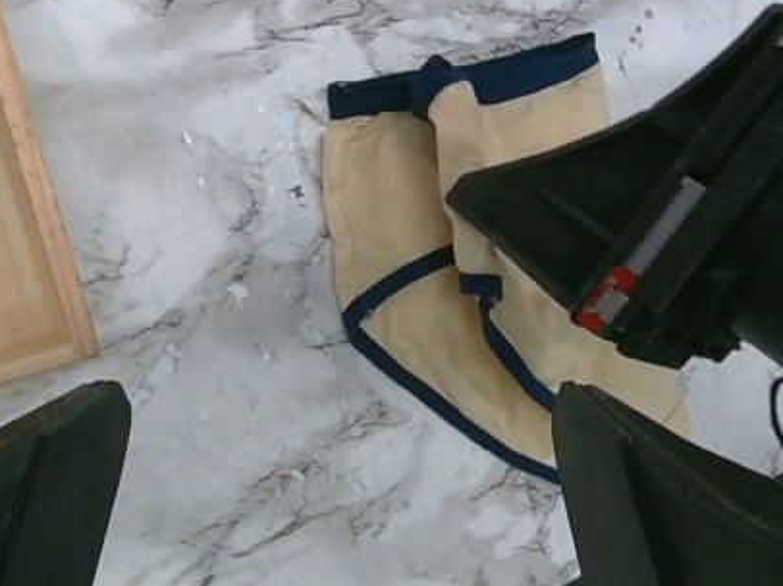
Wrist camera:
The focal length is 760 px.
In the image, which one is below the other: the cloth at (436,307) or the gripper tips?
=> the gripper tips
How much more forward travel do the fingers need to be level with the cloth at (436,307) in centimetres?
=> approx. 13.2 cm
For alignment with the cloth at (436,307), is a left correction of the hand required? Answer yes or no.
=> no
